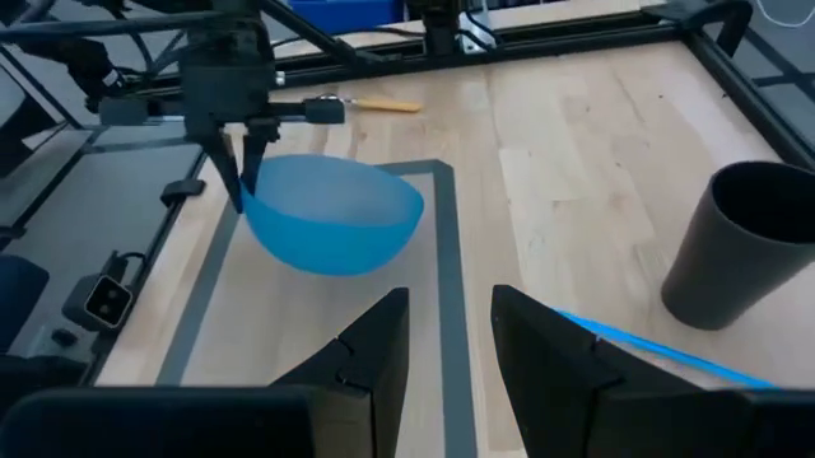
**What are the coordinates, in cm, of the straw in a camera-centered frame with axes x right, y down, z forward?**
(20.9, 9.8, 33.7)

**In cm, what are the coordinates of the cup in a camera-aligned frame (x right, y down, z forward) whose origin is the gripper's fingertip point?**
(20.3, -0.8, 14.9)

